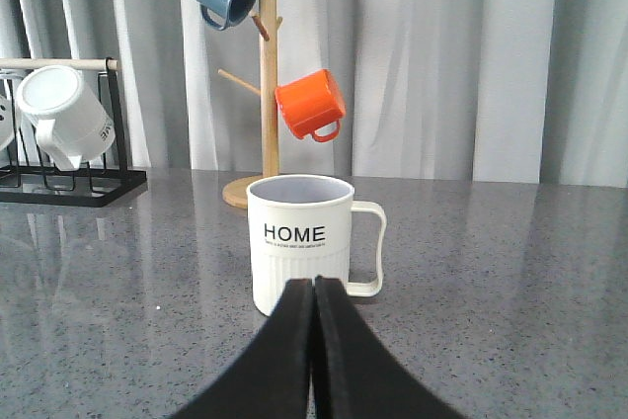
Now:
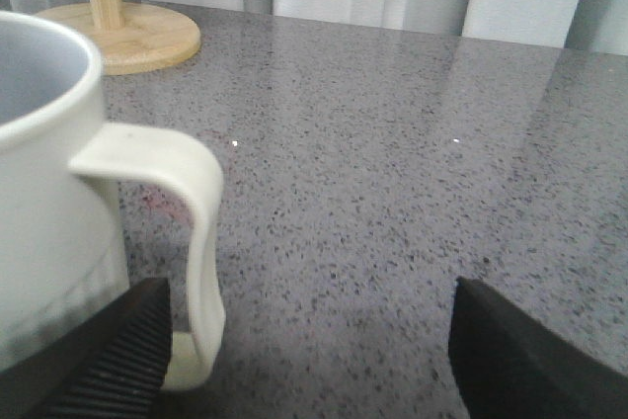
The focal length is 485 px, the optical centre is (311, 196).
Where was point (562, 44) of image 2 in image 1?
[537, 181]
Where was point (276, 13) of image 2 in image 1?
[355, 174]
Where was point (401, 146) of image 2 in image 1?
[442, 233]
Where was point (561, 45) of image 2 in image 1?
[537, 181]
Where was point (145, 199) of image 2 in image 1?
hidden
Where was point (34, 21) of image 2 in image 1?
[321, 177]
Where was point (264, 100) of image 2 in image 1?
[364, 217]
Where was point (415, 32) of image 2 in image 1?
[442, 179]
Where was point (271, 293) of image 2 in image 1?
[392, 283]
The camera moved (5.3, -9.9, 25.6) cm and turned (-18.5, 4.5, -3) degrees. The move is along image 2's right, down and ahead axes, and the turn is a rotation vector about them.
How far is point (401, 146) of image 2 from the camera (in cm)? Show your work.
Match in image 1: (442, 233)
Lens distortion: small
Without the rotation = (442, 233) rotated by (18.5, -4.5, 3) degrees = (406, 81)
Disparity in y = 81 - 146 = -65 px
Pixels from centre = 81 - 196 = -115 px
Depth = (focal length × move down - pixels from centre × move ahead) / disparity = (485 × (-9.9) - (-115) × 25.6) / (-65) = (-4801.5 - (-2944)) / (-65) = -1857.5 / (-65) = 28.6 cm
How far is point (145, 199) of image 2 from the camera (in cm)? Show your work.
Match in image 1: hidden, so can't triangulate
Estimated depth ≈ 22.7 cm
